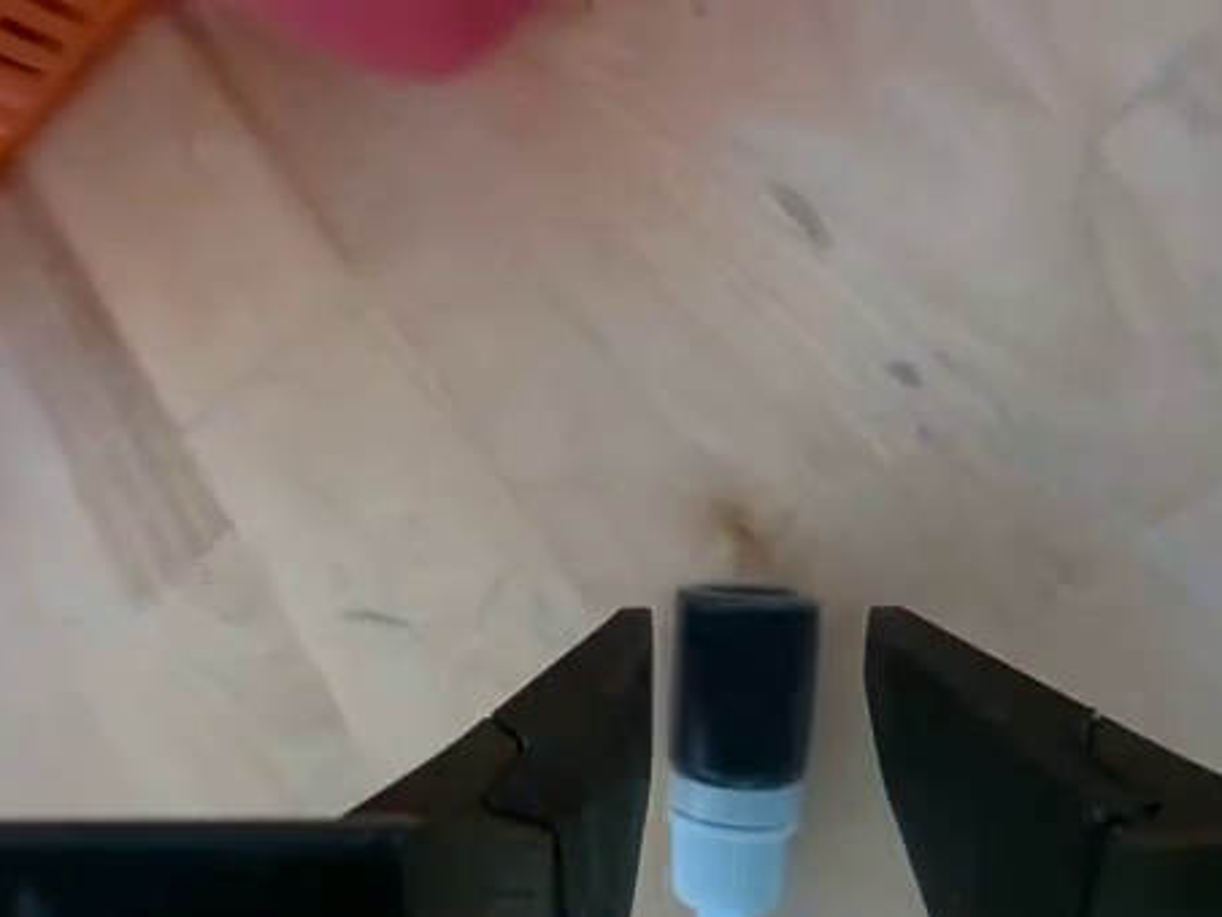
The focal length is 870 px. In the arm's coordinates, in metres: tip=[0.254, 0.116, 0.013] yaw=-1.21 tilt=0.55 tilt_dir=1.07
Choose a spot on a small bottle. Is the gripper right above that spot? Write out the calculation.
Small bottle: at (744, 688)
Going straight down, the gripper lands at: (756, 638)
Offset right in the image ≈ 0.000 m
Offset up in the image ≈ -0.006 m
Image right, in the arm's axes = (cos(yaw), sin(yaw)) = (cos(-1.21), sin(-1.21)) = (0.353, -0.936)
Image up, in the arm's axes = (-sin(yaw), cos(yaw)) = (0.936, 0.353)
Move = offset right × image right + offset up × image up = 0.000 × (0.353, -0.936) + (-0.006) × (0.936, 0.353) = (-0.006, -0.002) m
Target = tip + move = (0.254, 0.116) + (-0.006, -0.002) = (0.248, 0.114) m
Length of the move = √((-0.006)² + (-0.002)²) = 0.006 m
Lined up (within 0.02 m)? 0.006 < 0.02, so yes
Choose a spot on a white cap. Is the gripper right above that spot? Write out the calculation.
White cap: at (709, 866)
Going straight down, the gripper lands at: (756, 638)
Offset right in the image ≈ -0.006 m
Offset up in the image ≈ -0.029 m
Image right, in the arm's axes = (cos(yaw), sin(yaw)) = (cos(-1.21), sin(-1.21)) = (0.353, -0.936)
Image up, in the arm's axes = (-sin(yaw), cos(yaw)) = (0.936, 0.353)
Move = offset right × image right + offset up × image up = -0.006 × (0.353, -0.936) + (-0.029) × (0.936, 0.353) = (-0.029, -0.005) m
Target = tip + move = (0.254, 0.116) + (-0.029, -0.005) = (0.225, 0.111) m
Length of the move = √((-0.029)² + (-0.005)²) = 0.029 m
Lined up (within 0.02 m)? 0.029 ≥ 0.02, so no
